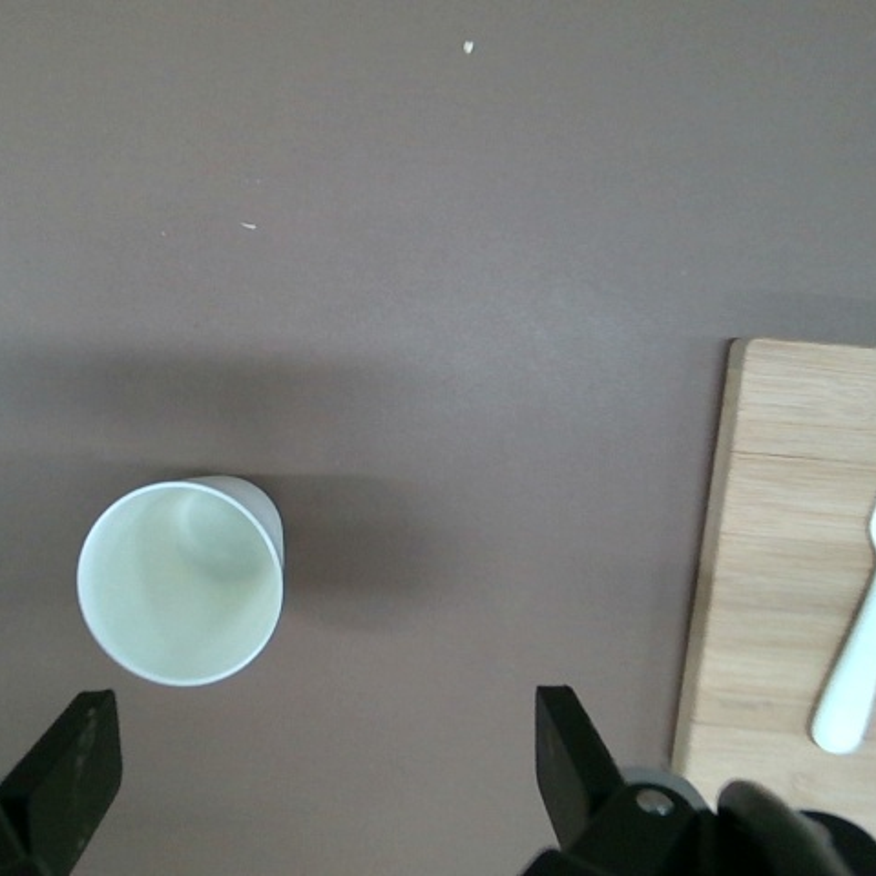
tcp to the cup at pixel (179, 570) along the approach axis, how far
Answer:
Around 160 mm
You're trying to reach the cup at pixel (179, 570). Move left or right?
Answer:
Left
